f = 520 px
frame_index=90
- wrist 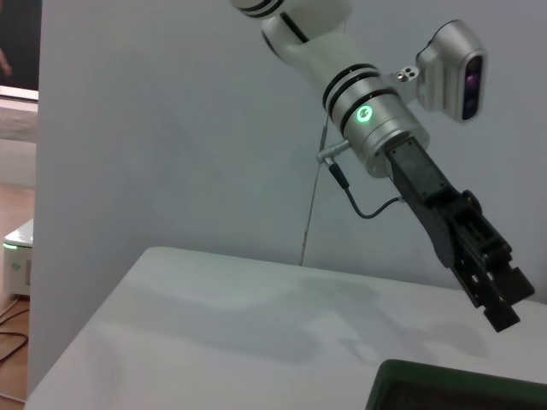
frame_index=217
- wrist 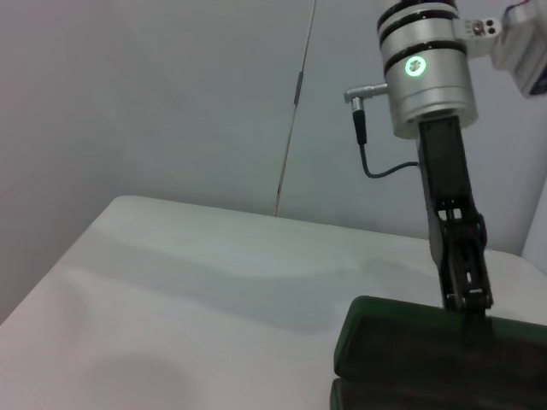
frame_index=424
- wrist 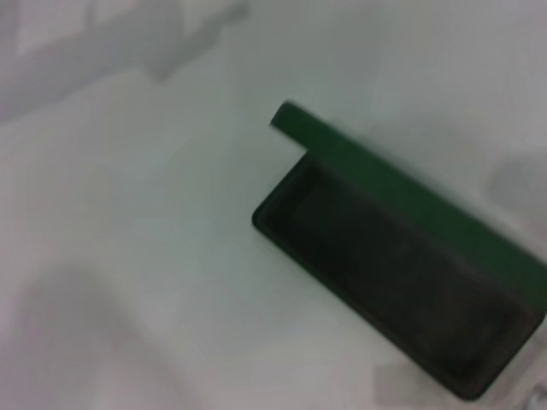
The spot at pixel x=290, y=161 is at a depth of 0.34 metres.
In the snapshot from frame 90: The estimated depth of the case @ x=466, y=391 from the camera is 0.32 metres.
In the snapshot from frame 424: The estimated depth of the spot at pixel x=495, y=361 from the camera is 0.26 metres.
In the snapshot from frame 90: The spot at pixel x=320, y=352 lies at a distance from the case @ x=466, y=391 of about 0.20 metres.
